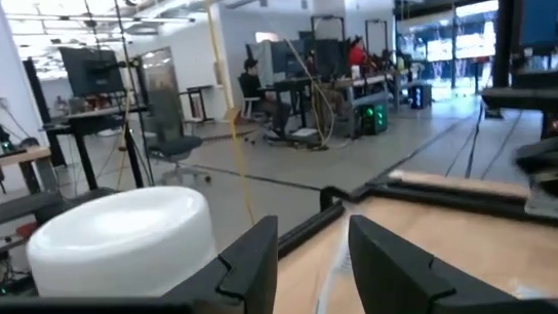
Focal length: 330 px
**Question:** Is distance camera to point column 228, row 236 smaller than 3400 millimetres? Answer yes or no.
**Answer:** Yes.

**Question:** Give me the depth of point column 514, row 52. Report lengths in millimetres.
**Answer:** 1001 millimetres.

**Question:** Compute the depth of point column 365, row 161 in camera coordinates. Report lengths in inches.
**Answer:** 147.2 inches.

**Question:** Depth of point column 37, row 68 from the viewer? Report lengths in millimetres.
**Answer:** 4124 millimetres.

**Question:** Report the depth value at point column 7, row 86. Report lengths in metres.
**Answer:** 3.665 metres.

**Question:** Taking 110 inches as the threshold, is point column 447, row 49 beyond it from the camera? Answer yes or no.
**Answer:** Yes.

